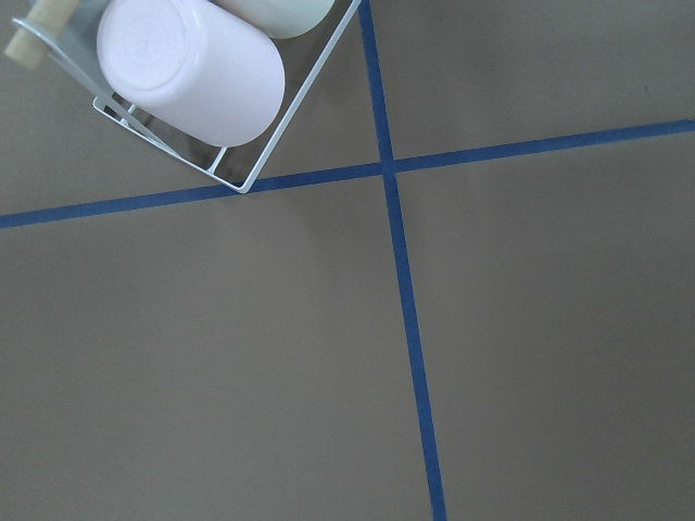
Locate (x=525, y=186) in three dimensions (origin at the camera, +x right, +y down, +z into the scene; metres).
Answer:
(0.134, -0.058, 0.382)

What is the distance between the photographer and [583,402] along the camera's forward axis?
0.37 metres

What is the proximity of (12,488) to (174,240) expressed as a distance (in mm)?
218

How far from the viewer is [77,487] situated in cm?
37.0

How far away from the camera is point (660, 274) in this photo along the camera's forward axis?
37.5 centimetres

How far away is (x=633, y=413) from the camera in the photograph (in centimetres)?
36.8

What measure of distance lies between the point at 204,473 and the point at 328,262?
0.589ft

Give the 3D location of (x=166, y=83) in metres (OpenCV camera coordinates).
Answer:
(-0.082, -0.081, 0.227)

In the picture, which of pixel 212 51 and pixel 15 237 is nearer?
pixel 212 51

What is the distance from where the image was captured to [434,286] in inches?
14.84

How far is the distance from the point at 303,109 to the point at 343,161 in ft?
0.17

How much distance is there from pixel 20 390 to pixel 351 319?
9.95 inches

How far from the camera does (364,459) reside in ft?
1.21

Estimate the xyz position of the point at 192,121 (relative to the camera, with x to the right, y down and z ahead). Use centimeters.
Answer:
(-8.0, -7.3, 25.9)

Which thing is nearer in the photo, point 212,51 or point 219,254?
point 212,51

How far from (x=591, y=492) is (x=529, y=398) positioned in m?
0.08

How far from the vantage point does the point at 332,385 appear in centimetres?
37.3

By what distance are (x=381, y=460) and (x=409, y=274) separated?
5.44 inches

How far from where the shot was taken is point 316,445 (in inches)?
14.55

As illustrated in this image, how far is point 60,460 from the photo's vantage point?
0.37 m

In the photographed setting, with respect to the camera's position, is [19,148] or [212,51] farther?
[19,148]
